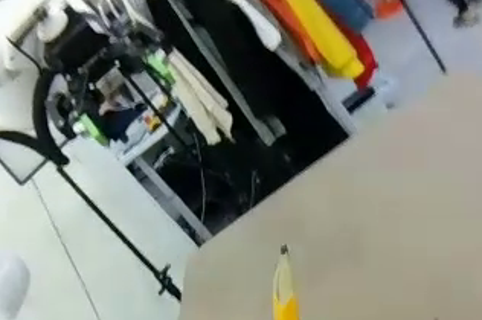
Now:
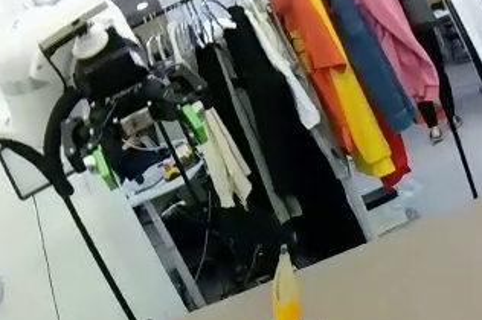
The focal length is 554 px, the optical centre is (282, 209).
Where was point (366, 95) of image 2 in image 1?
[320, 2]
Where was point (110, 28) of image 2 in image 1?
[67, 7]
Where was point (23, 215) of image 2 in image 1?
[26, 197]
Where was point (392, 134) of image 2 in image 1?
[353, 35]
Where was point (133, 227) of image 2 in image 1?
[131, 185]
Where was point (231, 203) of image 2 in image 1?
[216, 139]
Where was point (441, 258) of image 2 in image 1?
[416, 140]
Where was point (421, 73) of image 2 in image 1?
out of view
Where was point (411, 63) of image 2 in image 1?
out of view
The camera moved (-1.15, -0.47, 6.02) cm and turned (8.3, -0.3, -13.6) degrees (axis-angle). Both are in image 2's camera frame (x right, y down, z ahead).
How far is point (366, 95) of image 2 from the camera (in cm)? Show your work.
Match in image 1: (320, 2)
Lens distortion: too large to triangulate
Depth ≈ 177.9 cm
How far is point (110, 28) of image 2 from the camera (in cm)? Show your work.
Match in image 1: (67, 7)
Lens distortion: too large to triangulate
Depth ≈ 53.2 cm
